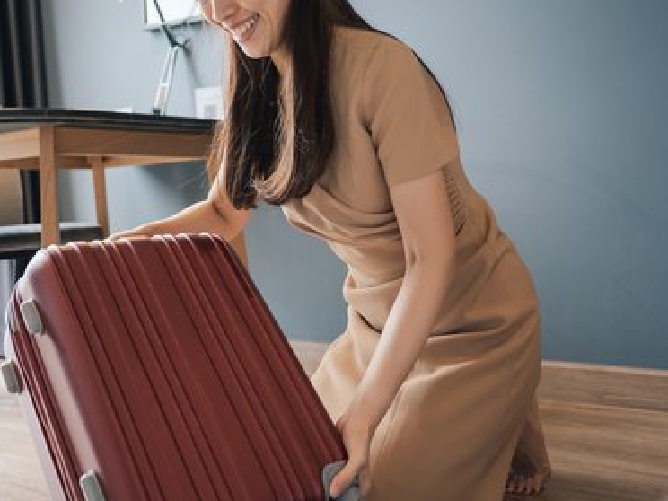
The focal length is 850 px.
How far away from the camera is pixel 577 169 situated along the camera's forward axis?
2047mm

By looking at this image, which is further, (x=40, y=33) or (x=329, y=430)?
(x=40, y=33)

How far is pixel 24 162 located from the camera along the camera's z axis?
2.49 m

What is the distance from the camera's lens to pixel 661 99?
1.93 m

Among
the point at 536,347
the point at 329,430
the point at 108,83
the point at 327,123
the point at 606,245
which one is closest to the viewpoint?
the point at 329,430

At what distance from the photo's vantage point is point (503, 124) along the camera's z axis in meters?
2.16

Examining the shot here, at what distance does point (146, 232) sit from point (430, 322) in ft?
1.26

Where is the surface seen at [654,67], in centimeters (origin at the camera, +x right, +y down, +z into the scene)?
(71, -41, 193)

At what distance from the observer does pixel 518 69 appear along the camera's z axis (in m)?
2.12

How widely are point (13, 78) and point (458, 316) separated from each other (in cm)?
257

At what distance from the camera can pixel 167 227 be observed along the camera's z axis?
47.9 inches

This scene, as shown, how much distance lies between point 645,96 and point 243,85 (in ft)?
3.58

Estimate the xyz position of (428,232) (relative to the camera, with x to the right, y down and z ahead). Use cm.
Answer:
(12, -2, 110)

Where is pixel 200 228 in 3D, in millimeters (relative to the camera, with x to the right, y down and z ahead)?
(-204, -33, 1292)

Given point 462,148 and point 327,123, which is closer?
point 327,123

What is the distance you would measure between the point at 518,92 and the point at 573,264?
441 millimetres

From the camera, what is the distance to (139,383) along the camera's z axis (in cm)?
83

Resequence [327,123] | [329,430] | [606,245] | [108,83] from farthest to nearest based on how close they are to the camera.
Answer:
[108,83] > [606,245] > [327,123] > [329,430]

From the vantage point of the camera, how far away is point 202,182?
3.01 meters

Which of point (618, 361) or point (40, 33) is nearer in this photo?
point (618, 361)

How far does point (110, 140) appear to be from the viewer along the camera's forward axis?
1.97m

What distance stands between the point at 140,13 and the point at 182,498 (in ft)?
8.53

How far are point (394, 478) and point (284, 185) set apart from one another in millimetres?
440
